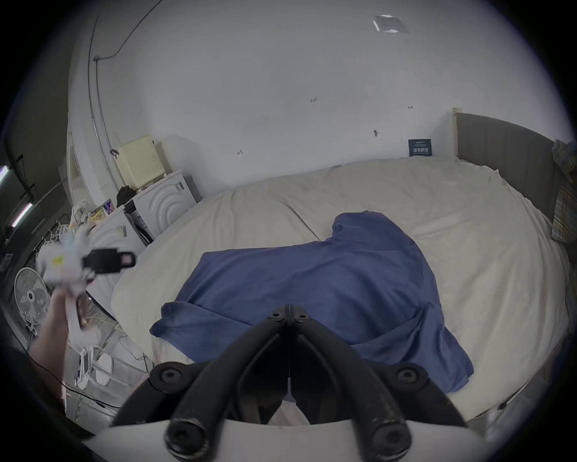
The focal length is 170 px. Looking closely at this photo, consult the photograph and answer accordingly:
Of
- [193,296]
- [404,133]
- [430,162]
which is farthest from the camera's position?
[404,133]

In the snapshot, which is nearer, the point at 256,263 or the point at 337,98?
the point at 256,263

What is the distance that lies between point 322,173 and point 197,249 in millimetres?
746

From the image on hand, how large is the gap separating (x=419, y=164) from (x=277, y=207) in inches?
30.96

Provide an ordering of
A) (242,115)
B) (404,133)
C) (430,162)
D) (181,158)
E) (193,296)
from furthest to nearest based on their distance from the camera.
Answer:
(181,158)
(242,115)
(404,133)
(430,162)
(193,296)

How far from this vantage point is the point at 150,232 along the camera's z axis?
1005 mm

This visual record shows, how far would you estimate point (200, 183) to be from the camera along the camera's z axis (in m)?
1.480

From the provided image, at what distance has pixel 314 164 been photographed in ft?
3.663

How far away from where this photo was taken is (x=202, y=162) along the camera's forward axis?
1.330 m

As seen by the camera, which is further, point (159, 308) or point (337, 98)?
point (337, 98)

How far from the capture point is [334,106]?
852 mm

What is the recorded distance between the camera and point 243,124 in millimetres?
1054

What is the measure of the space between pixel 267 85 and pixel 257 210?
0.871m

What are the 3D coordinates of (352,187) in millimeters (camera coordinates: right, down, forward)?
(266, -182, 662)

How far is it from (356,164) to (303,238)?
71.2cm

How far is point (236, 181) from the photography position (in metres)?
1.366

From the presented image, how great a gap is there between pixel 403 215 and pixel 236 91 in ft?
4.161

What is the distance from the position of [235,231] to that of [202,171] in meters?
1.103

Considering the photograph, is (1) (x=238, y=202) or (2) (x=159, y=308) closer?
(2) (x=159, y=308)

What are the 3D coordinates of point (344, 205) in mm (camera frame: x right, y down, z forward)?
(189, -86, 557)

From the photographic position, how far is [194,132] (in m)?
1.168

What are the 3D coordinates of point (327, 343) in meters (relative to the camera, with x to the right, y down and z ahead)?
(0.017, 0.050, 0.064)

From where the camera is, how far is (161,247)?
30.48 inches
